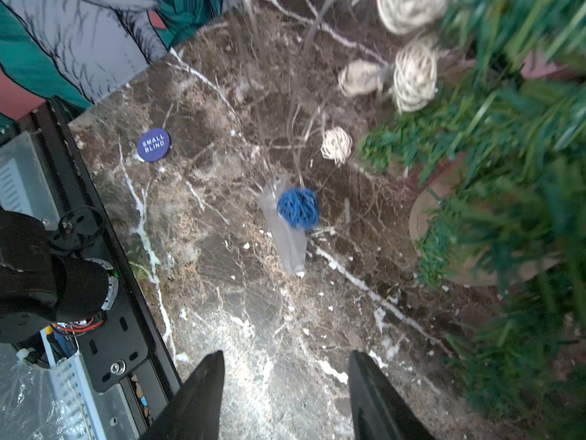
Query: From the camera's point of view, is the spot at pixel [342, 167] more than 20 cm away? Return a boolean.
Result: true
Query: Which one is farther, camera-wise: the spot at pixel [329, 314] or the spot at pixel [354, 135]?
Result: spot at pixel [354, 135]
Query: So how far away from us is the spot at pixel [184, 365] in this picture in centimetres? Digits only.
Result: 25.4
Query: Which is farther away in this picture, the spot at pixel [265, 146] or the spot at pixel [255, 397]?
Result: spot at pixel [265, 146]
Query: depth of the spot at pixel [129, 385]
Answer in centimetres. Digits only.
Result: 25.3
Query: How far is the spot at pixel [342, 167] to the spot at pixel [354, 135] in centimetres? Digits only.
Result: 4.4
